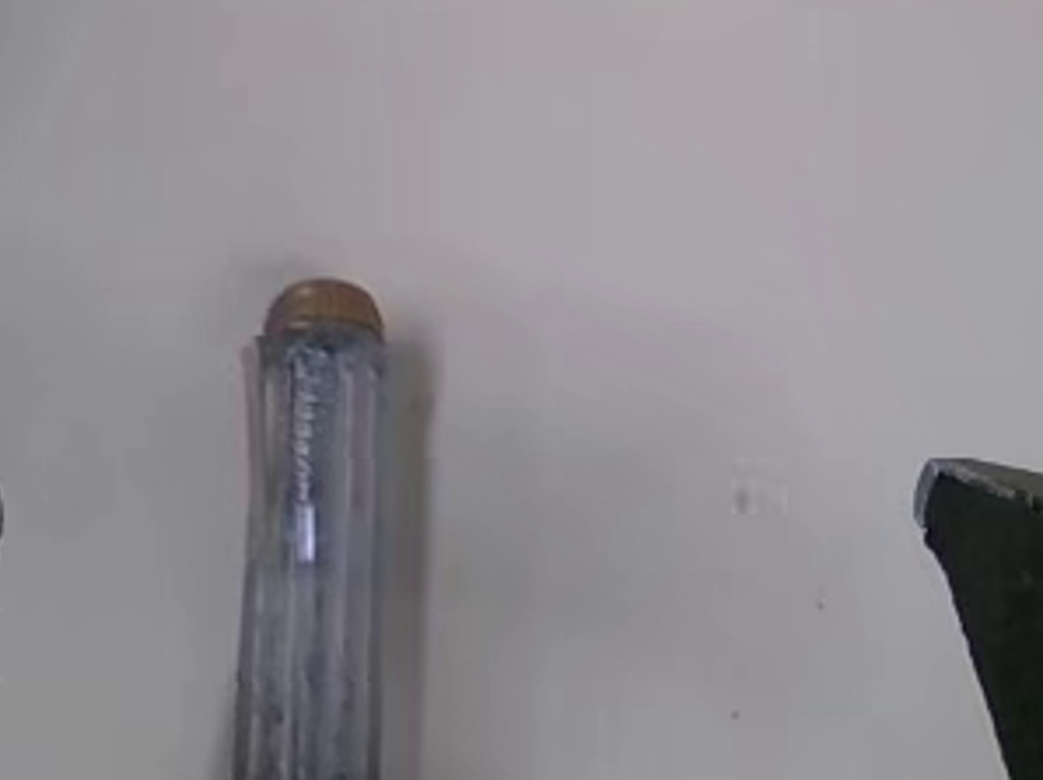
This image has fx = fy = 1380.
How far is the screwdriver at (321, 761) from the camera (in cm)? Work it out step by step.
True size ≈ 1.4 cm
Endpoints: (233, 758), (380, 763)
Apparent size = √((380 - 233)² + (763 - 758)²) = 147 px
Distance from the camera = focal length × true size / apparent size = 1380 × 1.4 / 147 = 13.1 cm
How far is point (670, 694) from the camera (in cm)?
13.2
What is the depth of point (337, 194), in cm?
15.8
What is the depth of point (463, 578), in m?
0.137
